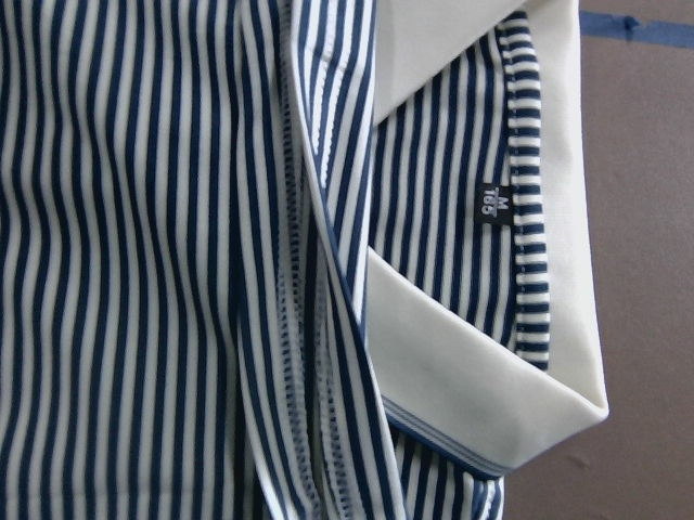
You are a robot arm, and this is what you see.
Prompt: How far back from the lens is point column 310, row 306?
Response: 6.1 inches

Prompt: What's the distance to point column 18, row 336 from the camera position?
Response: 6.1 inches

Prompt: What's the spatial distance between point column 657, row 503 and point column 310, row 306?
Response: 5.7 inches

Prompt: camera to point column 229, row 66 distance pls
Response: 6.4 inches

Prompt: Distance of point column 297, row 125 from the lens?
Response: 6.1 inches

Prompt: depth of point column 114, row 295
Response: 6.2 inches

